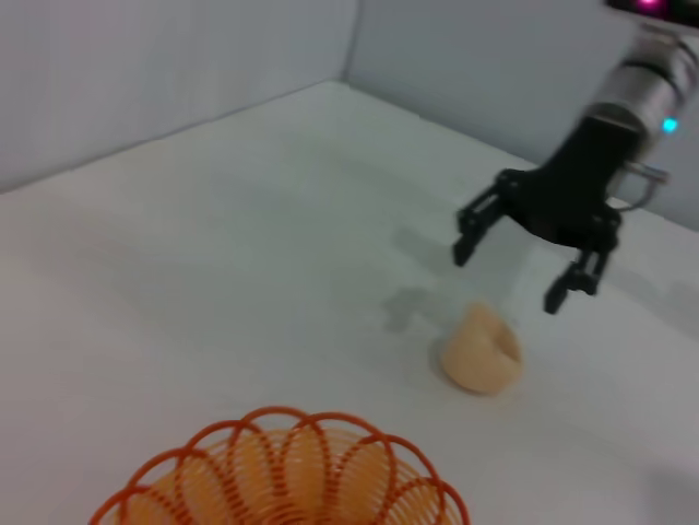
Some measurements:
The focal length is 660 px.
depth to pixel (505,232): 663 millimetres.
pixel (261,253) camera range: 499 millimetres.
sensor-to-pastry located at (481,350) distance: 419 millimetres.
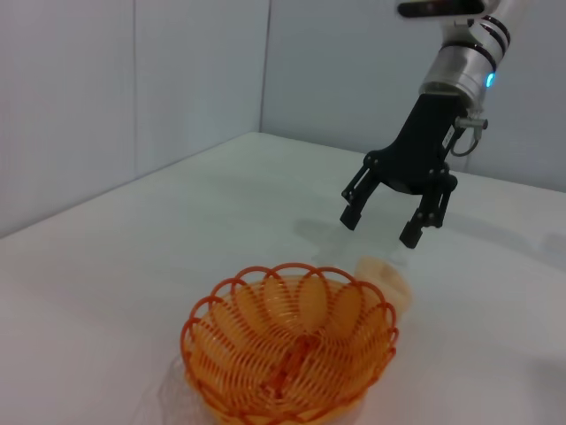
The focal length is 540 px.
depth to the pastry located at (386,279): 444 millimetres.
the basket located at (201,355) camera range: 333 millimetres.
sensor-to-pixel (120,200) distance: 614 millimetres.
